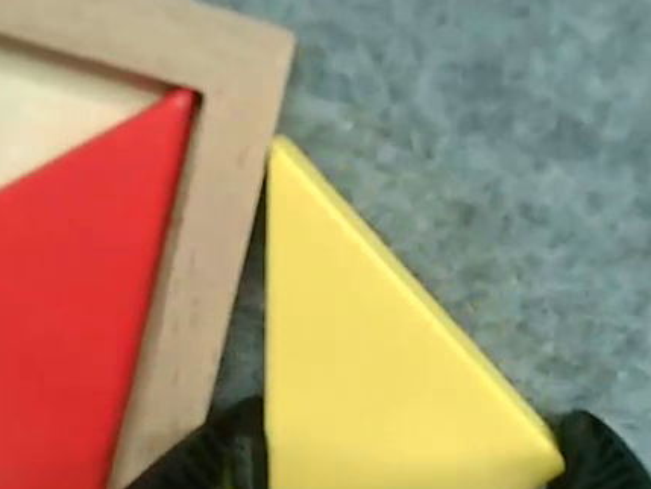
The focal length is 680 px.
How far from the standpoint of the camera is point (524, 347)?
0.11m

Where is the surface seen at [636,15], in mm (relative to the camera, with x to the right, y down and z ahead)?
(41, -30, 90)

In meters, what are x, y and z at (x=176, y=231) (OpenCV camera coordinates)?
(-0.021, -0.002, 0.096)

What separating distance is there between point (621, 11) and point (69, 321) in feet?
0.29

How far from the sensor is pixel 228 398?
116 mm

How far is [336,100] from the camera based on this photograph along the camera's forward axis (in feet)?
0.32

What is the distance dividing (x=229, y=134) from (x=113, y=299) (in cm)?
3.0

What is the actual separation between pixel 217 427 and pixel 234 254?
0.03 meters

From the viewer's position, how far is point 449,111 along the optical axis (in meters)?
0.10

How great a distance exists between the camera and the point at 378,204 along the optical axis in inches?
4.02

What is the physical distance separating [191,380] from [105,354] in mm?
13

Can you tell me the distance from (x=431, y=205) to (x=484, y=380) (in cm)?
2.7

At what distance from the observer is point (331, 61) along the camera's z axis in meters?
0.10

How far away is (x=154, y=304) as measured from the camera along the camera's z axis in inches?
3.99

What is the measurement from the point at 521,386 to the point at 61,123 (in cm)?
8.1

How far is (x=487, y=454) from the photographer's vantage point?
100 millimetres

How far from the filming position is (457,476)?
10.2cm

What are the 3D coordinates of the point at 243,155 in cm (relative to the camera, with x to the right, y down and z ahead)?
(-1.1, -1.2, 9.1)
